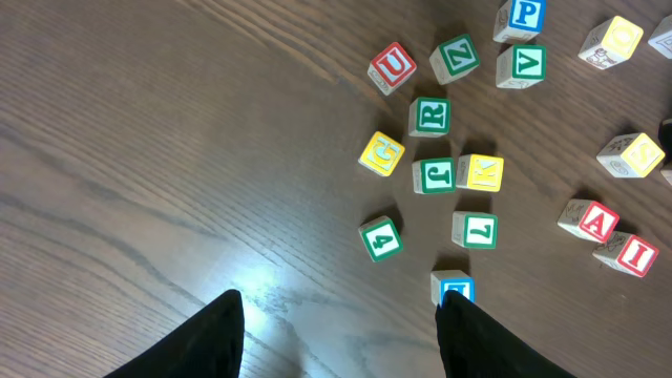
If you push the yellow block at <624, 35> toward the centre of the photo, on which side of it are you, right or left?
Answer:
right
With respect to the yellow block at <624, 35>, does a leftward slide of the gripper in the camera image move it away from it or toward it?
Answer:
away from it
